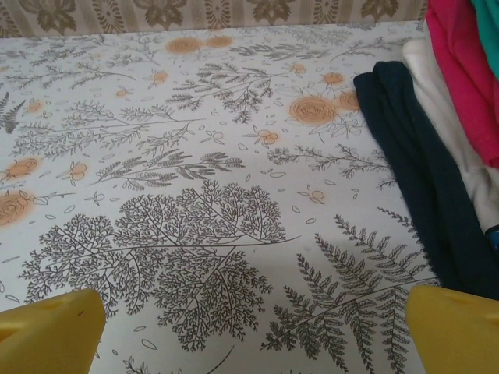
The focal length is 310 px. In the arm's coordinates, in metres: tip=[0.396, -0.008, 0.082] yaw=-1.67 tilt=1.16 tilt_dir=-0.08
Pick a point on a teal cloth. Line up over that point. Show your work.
Teal cloth: pixel (484, 22)
Where the gripper would land: (259, 355)
Error right in the picture ≈ 0.130 m
Error up in the picture ≈ 0.143 m
Picture right, in the arm's axes = (cos(yaw), sin(yaw)) = (cos(-1.67), sin(-1.67)) = (-0.099, -0.995)
Picture up, in the arm's axes = (-sin(yaw), cos(yaw)) = (0.995, -0.099)
Move = error right × picture right + error up × picture up = 0.130 × (-0.099, -0.995) + 0.143 × (0.995, -0.099) = (0.129, -0.144) m
Target = tip + move = (0.396, -0.008) + (0.129, -0.144) = (0.525, -0.152) m
Length of the move = √(0.129² + (-0.144)²) = 0.193 m
Already lined up (within 0.02 m)? 0.193 ≥ 0.02, so no
